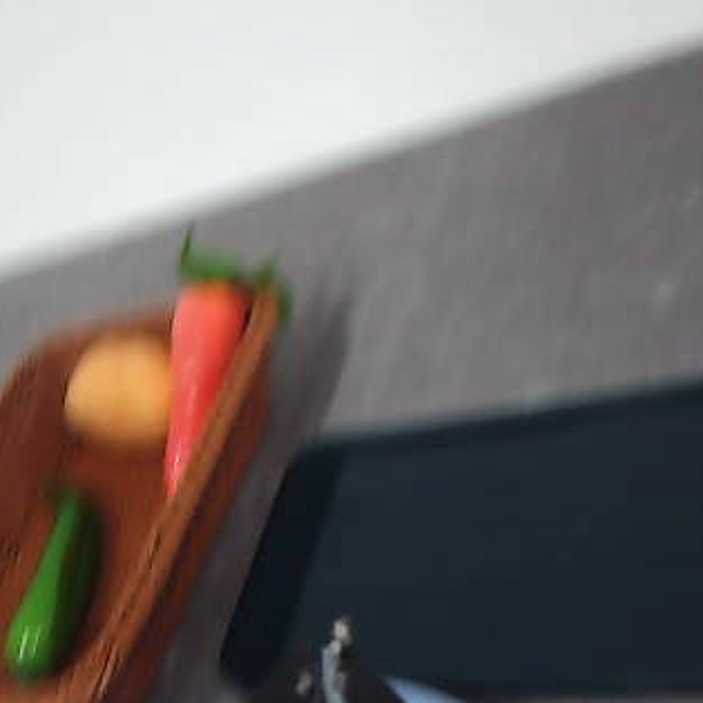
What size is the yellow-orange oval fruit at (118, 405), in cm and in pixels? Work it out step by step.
Actual size ≈ 6.3 cm
Endpoints: (118, 335), (118, 445)
Size in pixels = 445 - 335 = 110 px
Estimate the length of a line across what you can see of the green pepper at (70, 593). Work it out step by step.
Actual size ≈ 3.0 cm
Endpoints: (34, 580), (91, 601)
Size in pixels = sqrt((91 - 34)^2 + (601 - 580)^2) = 61 px
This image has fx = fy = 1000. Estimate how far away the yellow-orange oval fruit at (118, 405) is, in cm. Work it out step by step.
Depth = focal length * actual size / size in pixels = 1000 * 6.3 / 110 = 57.3 cm
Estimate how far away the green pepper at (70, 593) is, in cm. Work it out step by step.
Depth = focal length * actual size / size in pixels = 1000 * 3.0 / 61 = 49.2 cm
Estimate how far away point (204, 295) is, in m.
0.547
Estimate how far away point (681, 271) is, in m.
0.511
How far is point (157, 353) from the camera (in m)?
0.567
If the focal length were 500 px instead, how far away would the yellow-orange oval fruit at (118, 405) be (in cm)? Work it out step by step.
Depth = focal length * actual size / size in pixels = 500 * 6.3 / 110 = 28.6 cm
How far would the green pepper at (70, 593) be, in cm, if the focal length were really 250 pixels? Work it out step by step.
Depth = focal length * actual size / size in pixels = 250 * 3.0 / 61 = 12.3 cm
